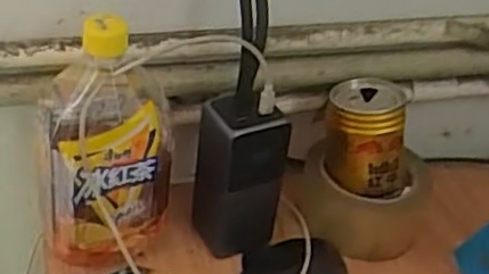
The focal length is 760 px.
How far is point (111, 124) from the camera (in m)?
0.519
